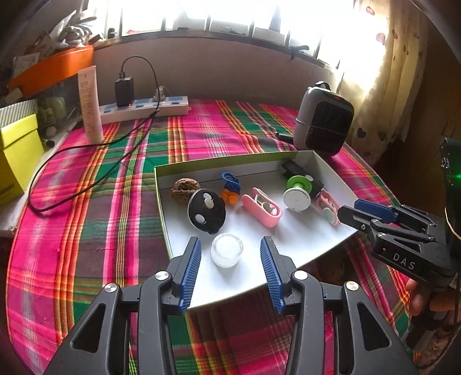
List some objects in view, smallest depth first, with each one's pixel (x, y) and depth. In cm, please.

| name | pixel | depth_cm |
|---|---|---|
| white round container | [227, 249] | 15.2 |
| black round object | [207, 212] | 17.2 |
| white shallow box | [303, 236] | 18.8 |
| green and white spool | [296, 197] | 19.9 |
| blue and orange toy | [230, 193] | 20.1 |
| gray portable speaker | [323, 121] | 26.7 |
| black power adapter | [124, 87] | 28.5 |
| white power strip | [176, 106] | 33.9 |

